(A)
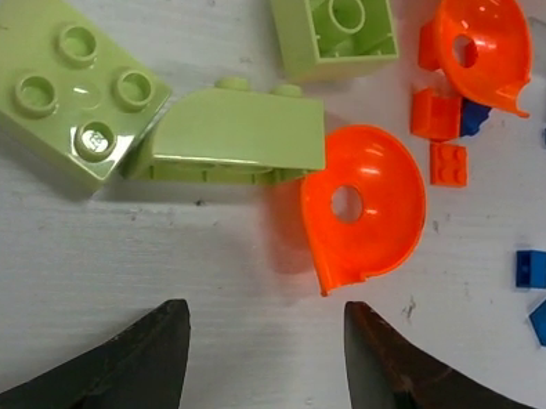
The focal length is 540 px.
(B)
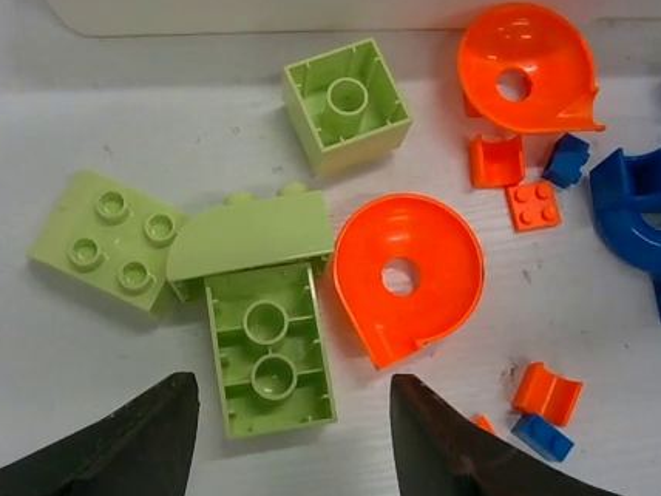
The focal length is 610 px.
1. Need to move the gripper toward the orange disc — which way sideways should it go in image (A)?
right
